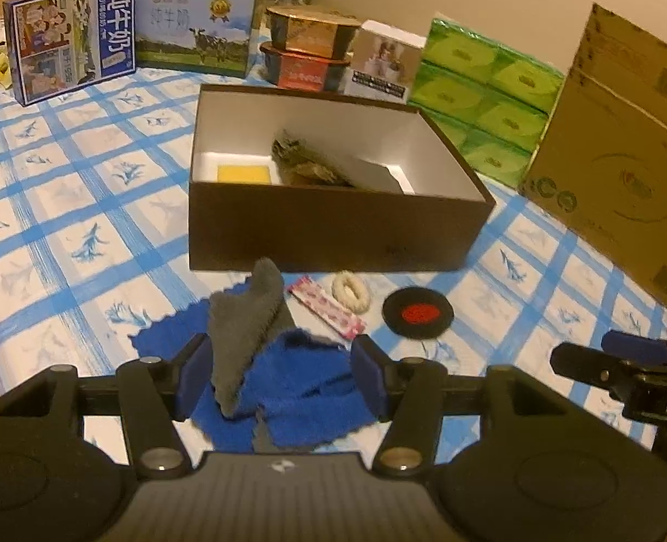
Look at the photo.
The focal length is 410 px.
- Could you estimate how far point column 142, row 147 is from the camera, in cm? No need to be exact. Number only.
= 57
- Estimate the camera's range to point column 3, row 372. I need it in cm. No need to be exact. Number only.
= 28
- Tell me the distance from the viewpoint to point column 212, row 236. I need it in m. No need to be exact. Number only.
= 0.40
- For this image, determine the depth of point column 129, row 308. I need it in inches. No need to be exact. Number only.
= 15
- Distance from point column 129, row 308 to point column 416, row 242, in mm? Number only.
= 324
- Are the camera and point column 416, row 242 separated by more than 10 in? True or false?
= true
